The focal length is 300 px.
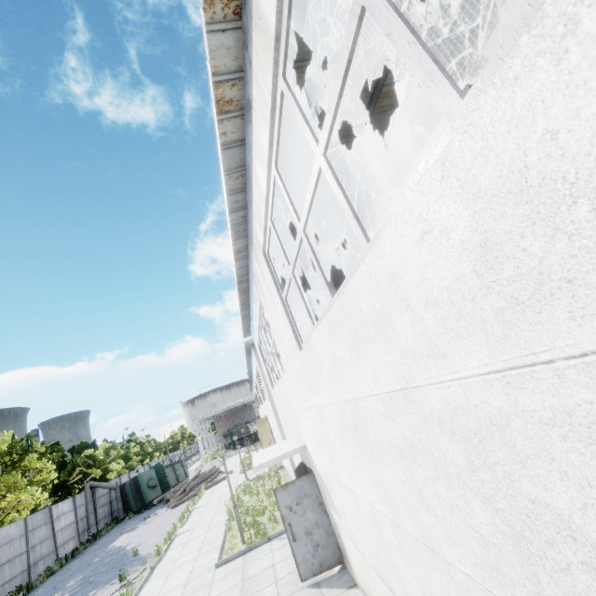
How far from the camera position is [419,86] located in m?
5.30

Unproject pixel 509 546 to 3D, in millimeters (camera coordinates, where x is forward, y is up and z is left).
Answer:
(1644, -1369, -1168)

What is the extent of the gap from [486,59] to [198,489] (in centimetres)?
3342

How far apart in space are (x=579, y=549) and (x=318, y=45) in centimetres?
509

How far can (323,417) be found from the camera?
199 inches

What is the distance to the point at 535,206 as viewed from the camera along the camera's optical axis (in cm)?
103

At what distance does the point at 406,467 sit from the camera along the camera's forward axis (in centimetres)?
258

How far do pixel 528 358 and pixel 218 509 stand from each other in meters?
21.9

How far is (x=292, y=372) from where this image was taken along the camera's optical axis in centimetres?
667

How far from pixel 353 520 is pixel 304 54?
720 centimetres

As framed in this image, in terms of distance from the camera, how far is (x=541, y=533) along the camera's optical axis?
4.63ft

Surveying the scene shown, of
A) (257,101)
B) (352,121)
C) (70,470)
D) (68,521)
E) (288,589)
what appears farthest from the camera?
(70,470)

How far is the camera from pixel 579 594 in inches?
51.6

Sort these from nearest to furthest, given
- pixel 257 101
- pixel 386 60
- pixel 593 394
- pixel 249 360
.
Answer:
1. pixel 593 394
2. pixel 257 101
3. pixel 386 60
4. pixel 249 360

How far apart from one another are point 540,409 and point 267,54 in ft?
11.3

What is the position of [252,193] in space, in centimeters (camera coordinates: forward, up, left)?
(519, 182, 79)

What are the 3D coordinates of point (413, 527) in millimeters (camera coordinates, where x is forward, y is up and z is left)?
(2811, -2165, -1093)

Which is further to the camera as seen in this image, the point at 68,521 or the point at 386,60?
the point at 68,521

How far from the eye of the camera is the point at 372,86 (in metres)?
4.81

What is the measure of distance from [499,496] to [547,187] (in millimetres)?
1590

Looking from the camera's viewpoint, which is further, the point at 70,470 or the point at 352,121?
the point at 70,470

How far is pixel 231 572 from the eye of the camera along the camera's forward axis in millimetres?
9680

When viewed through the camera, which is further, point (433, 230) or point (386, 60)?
point (386, 60)
